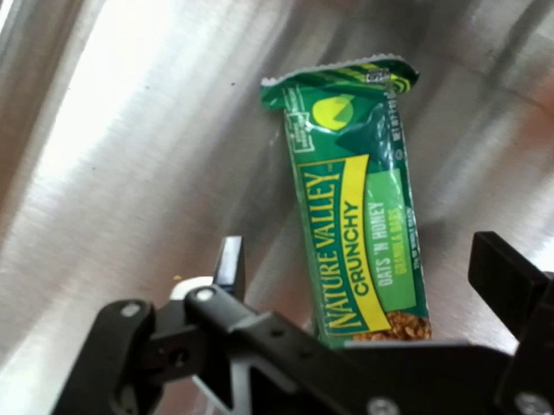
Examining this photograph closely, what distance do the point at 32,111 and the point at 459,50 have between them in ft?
0.536

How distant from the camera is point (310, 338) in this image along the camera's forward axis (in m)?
0.091

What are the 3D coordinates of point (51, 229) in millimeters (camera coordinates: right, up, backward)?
(-90, -9, -170)

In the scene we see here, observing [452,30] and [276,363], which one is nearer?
[276,363]

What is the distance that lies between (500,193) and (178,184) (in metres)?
0.128

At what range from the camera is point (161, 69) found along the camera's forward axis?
16.0 cm

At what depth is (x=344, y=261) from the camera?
0.497ft

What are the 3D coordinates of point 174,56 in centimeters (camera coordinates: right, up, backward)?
(-3.8, 5.7, -15.9)

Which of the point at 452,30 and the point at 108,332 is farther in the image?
the point at 452,30

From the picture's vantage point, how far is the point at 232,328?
9.6 centimetres

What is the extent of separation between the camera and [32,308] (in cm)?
17.5

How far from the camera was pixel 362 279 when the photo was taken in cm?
15.3

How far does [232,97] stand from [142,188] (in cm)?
5.0

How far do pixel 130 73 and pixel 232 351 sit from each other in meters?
0.114

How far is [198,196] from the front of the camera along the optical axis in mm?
168

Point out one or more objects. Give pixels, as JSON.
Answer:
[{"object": "yellow band", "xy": [355, 218]}]

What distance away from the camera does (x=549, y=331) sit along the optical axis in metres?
0.092

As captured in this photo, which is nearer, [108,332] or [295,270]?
[108,332]
